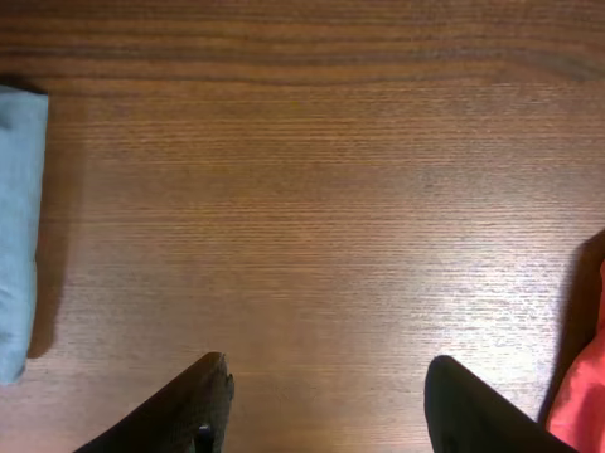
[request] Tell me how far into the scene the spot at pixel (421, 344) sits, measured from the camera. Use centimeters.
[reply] roughly 25.5 centimeters
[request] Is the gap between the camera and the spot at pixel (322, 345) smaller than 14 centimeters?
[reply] no
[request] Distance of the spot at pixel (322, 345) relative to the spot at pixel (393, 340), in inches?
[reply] roughly 1.8 inches
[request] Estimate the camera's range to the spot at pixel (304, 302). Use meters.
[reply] roughly 0.250 meters
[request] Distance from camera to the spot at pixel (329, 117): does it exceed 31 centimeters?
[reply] no
